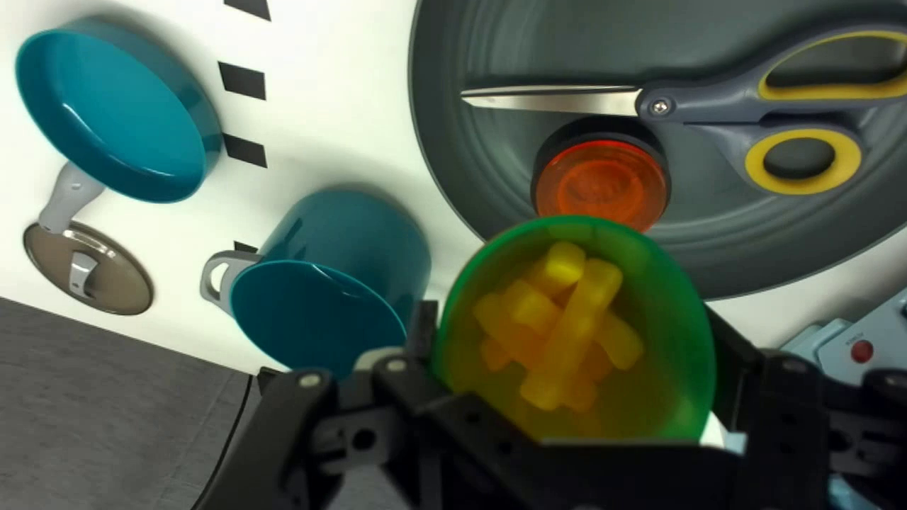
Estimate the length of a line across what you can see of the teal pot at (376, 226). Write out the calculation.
Real size ~ 13.1 cm
Opposite edges: (248, 337), (418, 229)
Apparent size = sqrt((418 - 248)**2 + (337 - 229)**2) = 201 px
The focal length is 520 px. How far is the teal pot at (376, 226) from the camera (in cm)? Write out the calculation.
Distance from the camera = focal length * real size / apparent size = 520 * 13.1 / 201 = 33.9 cm
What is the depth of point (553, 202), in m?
0.285
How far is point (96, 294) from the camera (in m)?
0.475
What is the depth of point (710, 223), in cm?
30.0
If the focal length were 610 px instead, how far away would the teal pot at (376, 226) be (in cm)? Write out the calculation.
Distance from the camera = focal length * real size / apparent size = 610 * 13.1 / 201 = 39.8 cm
